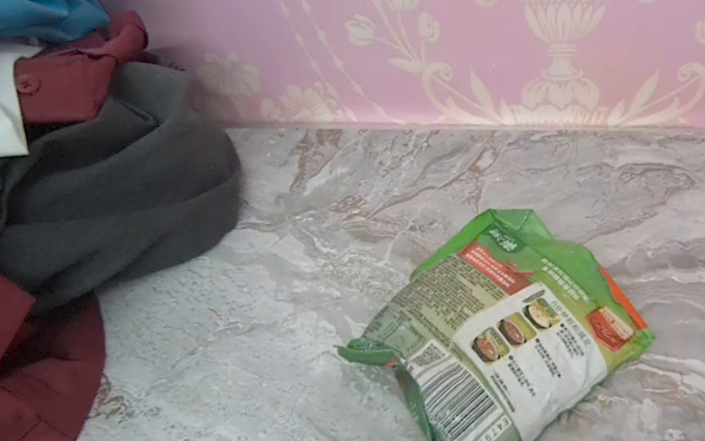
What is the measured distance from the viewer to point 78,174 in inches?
15.32

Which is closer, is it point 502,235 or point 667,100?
point 502,235

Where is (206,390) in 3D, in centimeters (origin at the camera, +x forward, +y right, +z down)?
(33.7, -7.3, 8.6)

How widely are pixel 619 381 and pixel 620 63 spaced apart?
26.0 centimetres

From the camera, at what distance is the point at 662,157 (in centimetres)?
40.2

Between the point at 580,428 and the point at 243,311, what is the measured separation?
0.208 meters

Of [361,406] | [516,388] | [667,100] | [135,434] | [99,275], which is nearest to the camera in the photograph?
[516,388]

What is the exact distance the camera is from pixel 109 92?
0.410m

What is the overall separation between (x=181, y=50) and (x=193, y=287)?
219 millimetres

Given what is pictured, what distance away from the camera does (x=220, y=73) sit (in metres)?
0.538

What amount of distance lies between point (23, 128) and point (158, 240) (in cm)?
8.5

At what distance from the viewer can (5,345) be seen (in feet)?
1.087

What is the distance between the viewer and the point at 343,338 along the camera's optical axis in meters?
0.342

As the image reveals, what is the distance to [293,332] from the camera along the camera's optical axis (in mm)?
353

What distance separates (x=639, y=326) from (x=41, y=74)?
0.356 m

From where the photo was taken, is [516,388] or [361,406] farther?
[361,406]

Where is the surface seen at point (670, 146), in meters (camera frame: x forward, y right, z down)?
(0.408, 0.243, -0.054)

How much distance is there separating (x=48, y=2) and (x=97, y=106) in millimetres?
89

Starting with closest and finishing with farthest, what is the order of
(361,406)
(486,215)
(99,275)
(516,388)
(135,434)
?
(516,388) < (361,406) < (135,434) < (486,215) < (99,275)

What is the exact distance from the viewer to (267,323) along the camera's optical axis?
36.4 cm

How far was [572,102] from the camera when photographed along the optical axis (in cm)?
46.5

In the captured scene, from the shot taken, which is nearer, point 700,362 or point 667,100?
point 700,362

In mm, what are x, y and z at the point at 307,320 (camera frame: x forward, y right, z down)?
(359, -22, 56)
